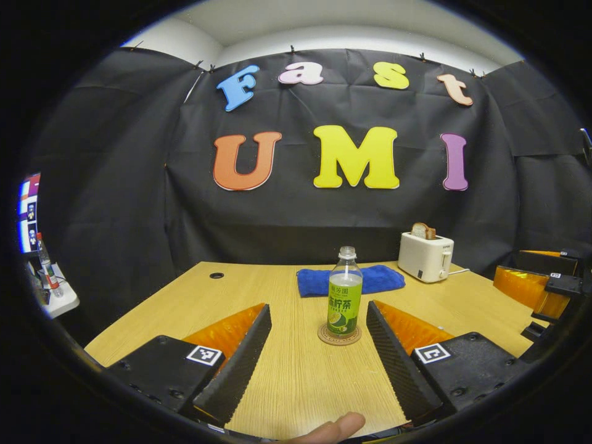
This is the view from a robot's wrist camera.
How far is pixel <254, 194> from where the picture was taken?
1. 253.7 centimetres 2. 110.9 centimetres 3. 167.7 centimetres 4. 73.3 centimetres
4
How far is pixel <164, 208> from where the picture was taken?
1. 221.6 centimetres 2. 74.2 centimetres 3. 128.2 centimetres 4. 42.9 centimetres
2
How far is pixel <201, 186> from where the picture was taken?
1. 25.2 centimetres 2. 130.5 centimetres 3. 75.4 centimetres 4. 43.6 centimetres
3
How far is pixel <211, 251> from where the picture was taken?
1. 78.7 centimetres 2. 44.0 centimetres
1
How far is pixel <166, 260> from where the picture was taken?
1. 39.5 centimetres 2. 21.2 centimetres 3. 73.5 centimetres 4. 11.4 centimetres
3
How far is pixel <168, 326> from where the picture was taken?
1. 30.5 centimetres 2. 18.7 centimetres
1
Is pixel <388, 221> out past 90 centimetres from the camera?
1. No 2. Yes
1
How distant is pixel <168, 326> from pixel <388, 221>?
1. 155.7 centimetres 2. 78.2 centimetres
2
